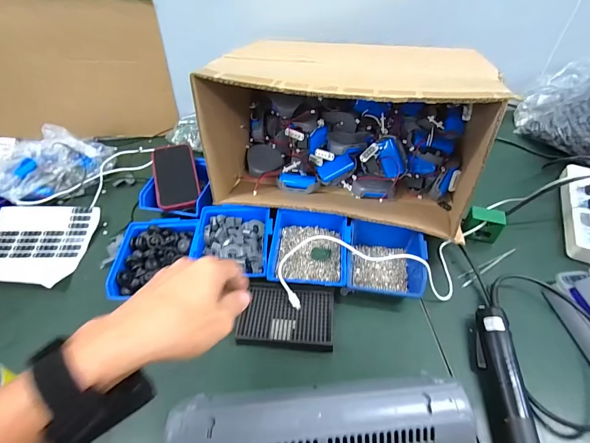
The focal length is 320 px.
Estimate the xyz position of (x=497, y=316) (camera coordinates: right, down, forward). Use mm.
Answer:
(271, 127, 432)

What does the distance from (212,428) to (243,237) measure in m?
0.294

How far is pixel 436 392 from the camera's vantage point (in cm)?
33.4

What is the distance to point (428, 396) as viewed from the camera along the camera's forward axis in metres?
0.331

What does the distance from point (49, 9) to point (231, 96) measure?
0.433 meters

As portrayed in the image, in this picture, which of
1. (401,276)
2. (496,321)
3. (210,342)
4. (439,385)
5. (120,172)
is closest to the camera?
(210,342)

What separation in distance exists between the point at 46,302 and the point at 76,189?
0.266m

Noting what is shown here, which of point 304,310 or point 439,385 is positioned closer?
point 439,385

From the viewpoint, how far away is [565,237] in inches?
22.27

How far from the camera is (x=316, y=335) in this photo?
0.450 m

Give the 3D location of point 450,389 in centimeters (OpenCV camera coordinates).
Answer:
(16.4, 17.7, 33.9)

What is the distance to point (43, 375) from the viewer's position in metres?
0.198

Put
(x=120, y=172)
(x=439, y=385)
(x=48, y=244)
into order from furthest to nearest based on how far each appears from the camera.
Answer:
(x=120, y=172) > (x=48, y=244) > (x=439, y=385)

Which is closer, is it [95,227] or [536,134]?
[95,227]

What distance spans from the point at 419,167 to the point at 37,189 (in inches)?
30.12

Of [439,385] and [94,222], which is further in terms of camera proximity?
[94,222]

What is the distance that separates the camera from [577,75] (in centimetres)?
79.5

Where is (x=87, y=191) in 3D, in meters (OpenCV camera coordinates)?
(-0.447, -0.065, 0.696)

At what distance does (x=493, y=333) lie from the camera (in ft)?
1.405

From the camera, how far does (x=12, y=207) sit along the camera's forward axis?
0.644 meters

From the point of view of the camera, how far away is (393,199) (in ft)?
1.968

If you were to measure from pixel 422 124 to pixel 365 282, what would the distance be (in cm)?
31.0

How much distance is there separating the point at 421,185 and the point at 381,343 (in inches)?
11.90
